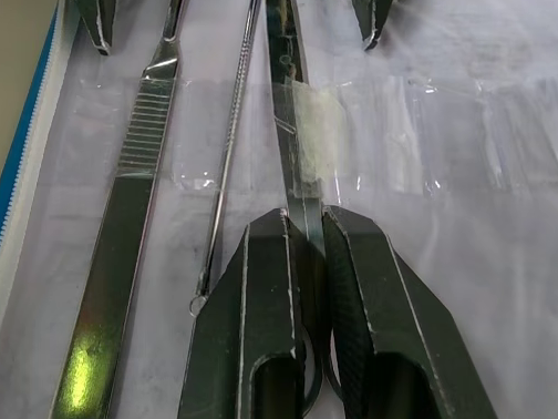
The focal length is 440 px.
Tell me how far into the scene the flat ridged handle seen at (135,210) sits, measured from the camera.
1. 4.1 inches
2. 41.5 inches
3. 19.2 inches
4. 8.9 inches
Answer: 1
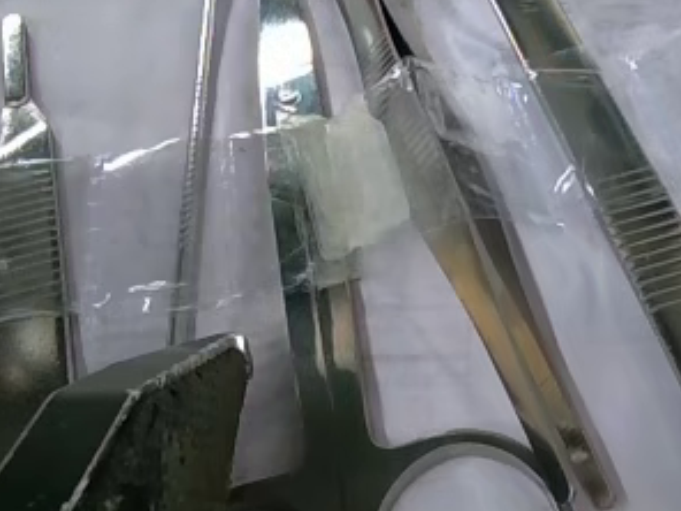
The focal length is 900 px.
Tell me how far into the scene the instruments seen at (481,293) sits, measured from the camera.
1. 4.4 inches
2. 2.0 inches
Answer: 1
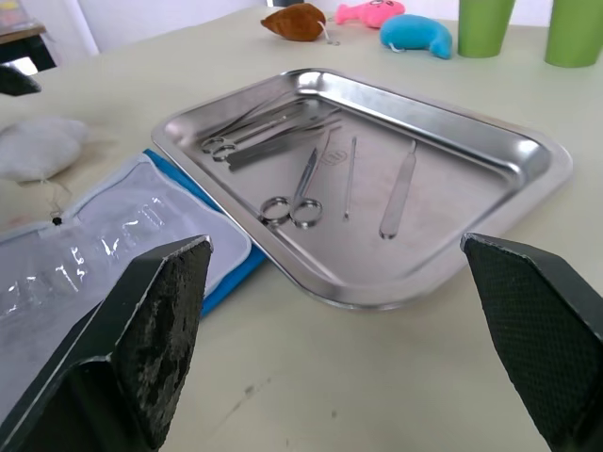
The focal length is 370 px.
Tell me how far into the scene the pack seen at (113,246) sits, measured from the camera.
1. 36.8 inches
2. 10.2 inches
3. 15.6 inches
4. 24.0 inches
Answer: 2
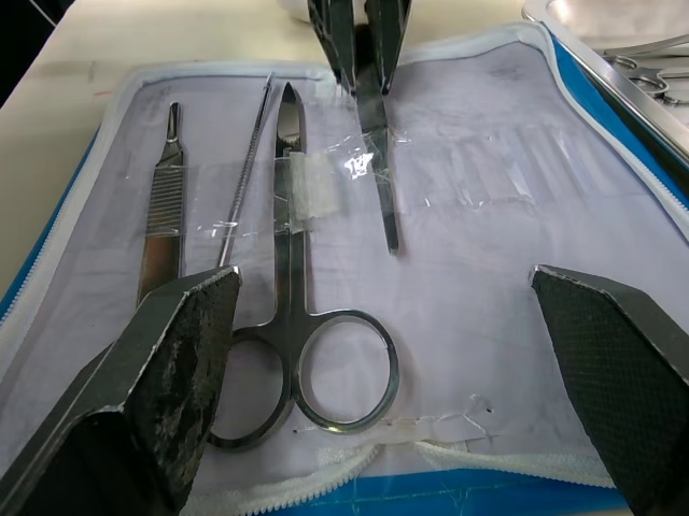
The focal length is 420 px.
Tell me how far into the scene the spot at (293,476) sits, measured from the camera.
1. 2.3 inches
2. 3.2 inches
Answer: 2
